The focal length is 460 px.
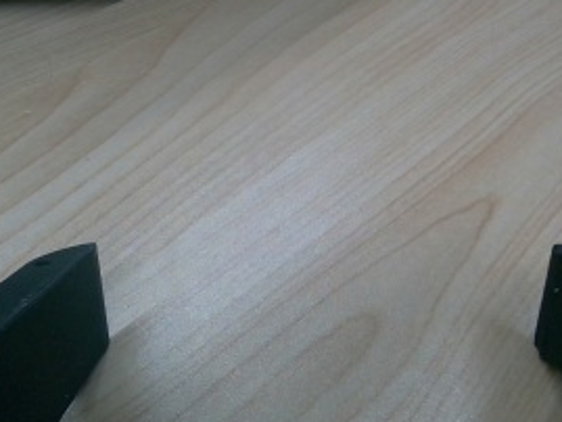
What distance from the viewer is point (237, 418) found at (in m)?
0.10

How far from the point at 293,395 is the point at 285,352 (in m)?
0.01

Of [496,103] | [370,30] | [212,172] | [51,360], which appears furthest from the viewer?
[370,30]

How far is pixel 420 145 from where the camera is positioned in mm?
148

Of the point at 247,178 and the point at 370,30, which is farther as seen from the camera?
the point at 370,30

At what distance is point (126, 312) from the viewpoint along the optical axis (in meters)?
0.11

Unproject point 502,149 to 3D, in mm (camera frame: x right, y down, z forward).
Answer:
(71, -20, 147)

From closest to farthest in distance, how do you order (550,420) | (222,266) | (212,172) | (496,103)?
(550,420)
(222,266)
(212,172)
(496,103)

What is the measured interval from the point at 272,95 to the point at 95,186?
68mm

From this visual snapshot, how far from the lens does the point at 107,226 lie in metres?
0.13

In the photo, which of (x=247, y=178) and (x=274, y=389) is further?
(x=247, y=178)

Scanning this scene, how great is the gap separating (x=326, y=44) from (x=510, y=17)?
8.3cm

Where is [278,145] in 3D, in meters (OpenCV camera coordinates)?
(-0.001, -0.021, 0.148)

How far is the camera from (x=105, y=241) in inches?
4.89

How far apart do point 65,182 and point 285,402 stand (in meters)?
0.09

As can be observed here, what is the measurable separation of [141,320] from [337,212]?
0.06 meters

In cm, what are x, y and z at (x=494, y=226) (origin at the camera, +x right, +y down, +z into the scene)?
(6.0, 0.4, 12.8)

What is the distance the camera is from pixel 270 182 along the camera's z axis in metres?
0.14

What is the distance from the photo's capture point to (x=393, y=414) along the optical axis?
96mm

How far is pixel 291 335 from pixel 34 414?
5.6cm

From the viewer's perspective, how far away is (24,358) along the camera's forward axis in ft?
0.21

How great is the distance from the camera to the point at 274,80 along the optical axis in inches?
6.64

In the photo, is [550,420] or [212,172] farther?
[212,172]
